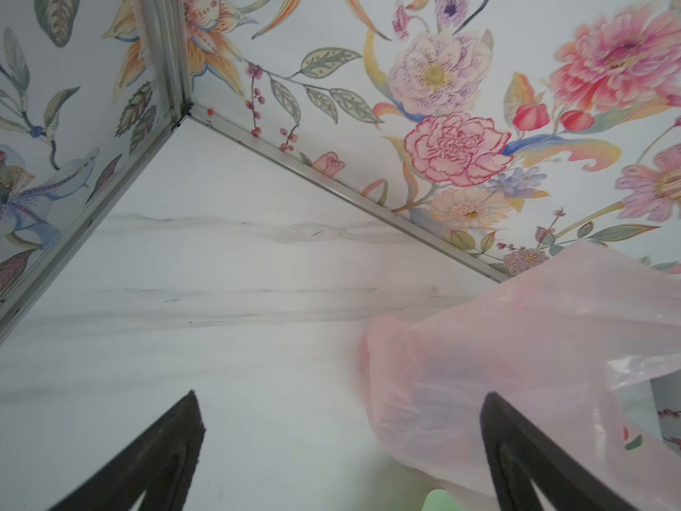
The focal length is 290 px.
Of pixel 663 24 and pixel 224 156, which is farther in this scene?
pixel 224 156

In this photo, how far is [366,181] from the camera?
545mm

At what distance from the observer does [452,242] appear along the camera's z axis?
24.17 inches

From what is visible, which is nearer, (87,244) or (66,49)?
(66,49)

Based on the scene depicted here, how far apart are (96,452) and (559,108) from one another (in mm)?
646

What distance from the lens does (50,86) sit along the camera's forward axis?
297 mm

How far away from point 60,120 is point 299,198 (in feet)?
1.00

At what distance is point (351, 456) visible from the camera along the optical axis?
1.271ft

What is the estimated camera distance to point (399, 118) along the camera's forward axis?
427 millimetres

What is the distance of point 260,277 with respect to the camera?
426 mm

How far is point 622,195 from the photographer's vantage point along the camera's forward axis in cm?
42.9

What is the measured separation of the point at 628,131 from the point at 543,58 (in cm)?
15.3

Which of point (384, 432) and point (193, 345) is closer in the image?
point (384, 432)

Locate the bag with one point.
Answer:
(557,345)

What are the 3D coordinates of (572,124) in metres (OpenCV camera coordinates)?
(0.303, -0.160, 0.367)

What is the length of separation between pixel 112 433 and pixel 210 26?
1.584ft

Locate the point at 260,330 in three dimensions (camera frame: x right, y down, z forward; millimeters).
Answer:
(-111, 96, 400)

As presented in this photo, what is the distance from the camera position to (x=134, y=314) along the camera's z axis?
355 mm
